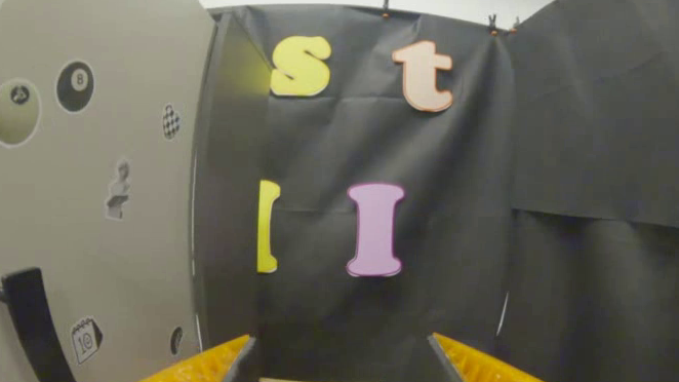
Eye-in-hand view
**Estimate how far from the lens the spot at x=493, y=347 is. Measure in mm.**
Roughly 943 mm from the viewpoint.

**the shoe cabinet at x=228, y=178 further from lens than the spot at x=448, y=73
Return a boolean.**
false

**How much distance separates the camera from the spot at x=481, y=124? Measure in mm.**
Close to 976 mm.

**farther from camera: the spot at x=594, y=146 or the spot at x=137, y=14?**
The spot at x=594, y=146 is more distant.

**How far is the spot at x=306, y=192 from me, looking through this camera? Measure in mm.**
I'd estimate 969 mm.

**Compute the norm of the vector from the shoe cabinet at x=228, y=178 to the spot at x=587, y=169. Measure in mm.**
About 784 mm apart.

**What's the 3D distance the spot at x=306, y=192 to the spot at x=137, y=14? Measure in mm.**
755 mm or so.

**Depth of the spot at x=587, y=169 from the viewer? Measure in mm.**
The spot at x=587, y=169 sits about 646 mm away.

